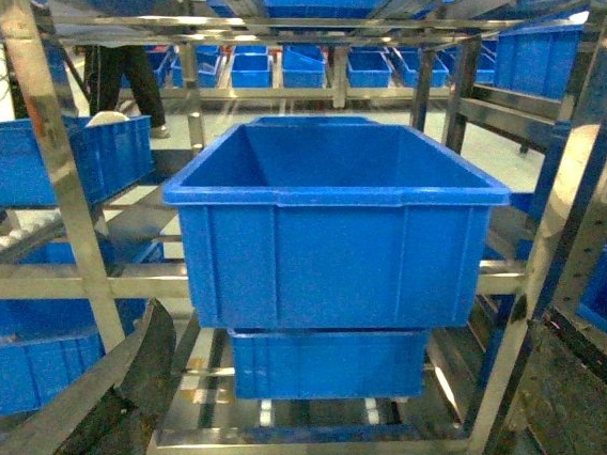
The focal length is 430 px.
distance camera to the blue bin at pixel (337,231) (cm) ... 46.0
3D dist point (547,329) to the blue bin at pixel (337,231) (cm) ... 36.8
estimated depth of point (30,344) (cm) ... 88.9
point (547,329) z distance from camera (cm) ... 9.3
depth order point (447,284) vs point (425,68) - farther ... point (425,68)
point (423,45) z-depth (cm) ... 106.0
